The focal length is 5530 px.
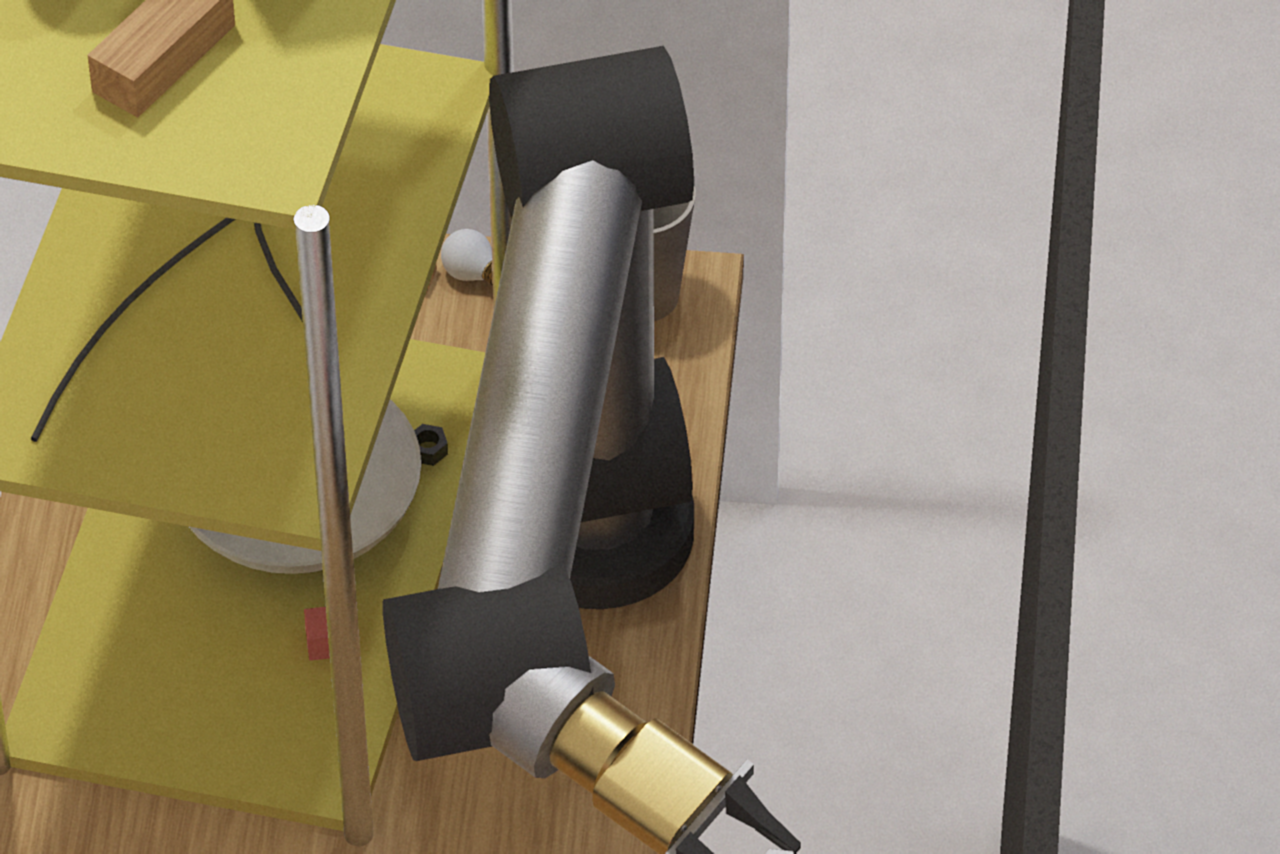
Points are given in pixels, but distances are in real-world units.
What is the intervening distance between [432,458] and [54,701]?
33.0 centimetres

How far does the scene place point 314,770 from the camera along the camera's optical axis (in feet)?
12.442

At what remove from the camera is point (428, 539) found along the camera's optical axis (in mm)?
3918

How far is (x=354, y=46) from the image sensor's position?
3.364m

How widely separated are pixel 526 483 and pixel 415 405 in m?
0.532

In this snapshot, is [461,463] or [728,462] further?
[728,462]

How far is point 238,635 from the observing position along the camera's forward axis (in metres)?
3.865

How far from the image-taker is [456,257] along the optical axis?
4.059 metres

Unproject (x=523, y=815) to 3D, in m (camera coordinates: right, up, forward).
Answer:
(-0.080, -0.266, 3.784)

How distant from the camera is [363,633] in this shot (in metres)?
3.866

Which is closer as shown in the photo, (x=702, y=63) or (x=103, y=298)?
(x=103, y=298)

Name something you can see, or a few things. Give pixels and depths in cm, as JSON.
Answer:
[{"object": "nut", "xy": [433, 437], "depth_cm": 396.8}]

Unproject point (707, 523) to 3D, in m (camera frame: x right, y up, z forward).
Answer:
(0.048, -0.069, 3.942)

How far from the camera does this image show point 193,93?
10.958ft

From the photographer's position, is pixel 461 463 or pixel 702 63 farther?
pixel 702 63

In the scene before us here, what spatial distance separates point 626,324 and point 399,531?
1.011 feet

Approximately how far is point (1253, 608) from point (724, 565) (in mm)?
461

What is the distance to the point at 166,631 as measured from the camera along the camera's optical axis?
3868 millimetres
